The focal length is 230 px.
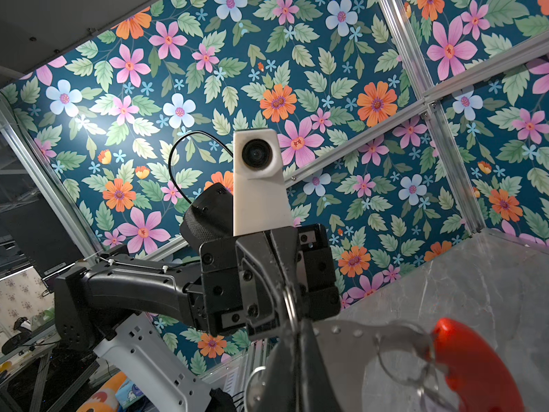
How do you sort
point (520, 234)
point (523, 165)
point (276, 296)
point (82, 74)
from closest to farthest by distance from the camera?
point (276, 296) < point (523, 165) < point (520, 234) < point (82, 74)

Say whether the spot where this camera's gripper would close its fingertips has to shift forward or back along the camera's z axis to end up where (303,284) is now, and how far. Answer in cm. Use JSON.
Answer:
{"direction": "forward", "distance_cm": 7.9}

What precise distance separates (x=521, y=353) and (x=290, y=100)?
26.98 inches

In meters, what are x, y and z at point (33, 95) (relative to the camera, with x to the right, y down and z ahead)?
(-0.634, -0.276, 0.668)

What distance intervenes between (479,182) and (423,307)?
0.366 meters

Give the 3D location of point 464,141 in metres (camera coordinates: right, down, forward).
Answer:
(0.515, -0.164, 0.571)

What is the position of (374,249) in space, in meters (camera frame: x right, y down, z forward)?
(0.318, 0.128, 0.702)

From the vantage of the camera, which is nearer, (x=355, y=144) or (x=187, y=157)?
(x=355, y=144)

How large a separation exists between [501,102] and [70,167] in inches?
42.32

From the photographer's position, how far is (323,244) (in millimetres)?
193

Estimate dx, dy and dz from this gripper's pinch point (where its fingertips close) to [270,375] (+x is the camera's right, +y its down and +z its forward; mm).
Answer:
(-9, -3, -29)

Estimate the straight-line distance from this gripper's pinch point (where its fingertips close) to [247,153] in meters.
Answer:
0.114

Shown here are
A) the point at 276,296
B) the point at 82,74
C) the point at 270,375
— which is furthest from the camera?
the point at 82,74

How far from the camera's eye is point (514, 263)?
0.469 metres

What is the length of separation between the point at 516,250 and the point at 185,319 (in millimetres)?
702

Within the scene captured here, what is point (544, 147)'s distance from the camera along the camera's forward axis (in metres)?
0.392

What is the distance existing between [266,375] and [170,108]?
0.723 m

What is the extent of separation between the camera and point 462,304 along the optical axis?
1.518 feet

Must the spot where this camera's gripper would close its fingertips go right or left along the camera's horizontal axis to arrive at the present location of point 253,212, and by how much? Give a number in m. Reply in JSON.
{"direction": "left", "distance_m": 0.024}

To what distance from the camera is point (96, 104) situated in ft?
2.186

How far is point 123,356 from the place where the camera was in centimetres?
37.8

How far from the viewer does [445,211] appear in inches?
26.51

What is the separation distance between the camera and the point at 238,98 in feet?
2.134

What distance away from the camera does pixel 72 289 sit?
0.333 metres

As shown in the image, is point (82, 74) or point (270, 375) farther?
point (82, 74)

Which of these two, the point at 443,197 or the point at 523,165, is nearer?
the point at 523,165

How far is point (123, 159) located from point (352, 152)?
0.653 metres
